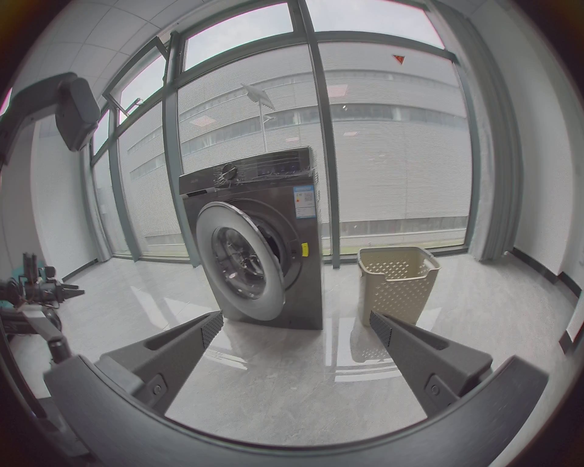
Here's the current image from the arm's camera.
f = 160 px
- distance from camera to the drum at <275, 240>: 59.2 cm.
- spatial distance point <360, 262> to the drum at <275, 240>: 39.5 cm.
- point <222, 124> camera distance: 114.9 cm.
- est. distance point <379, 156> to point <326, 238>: 76.8 cm.
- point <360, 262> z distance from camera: 67.7 cm.
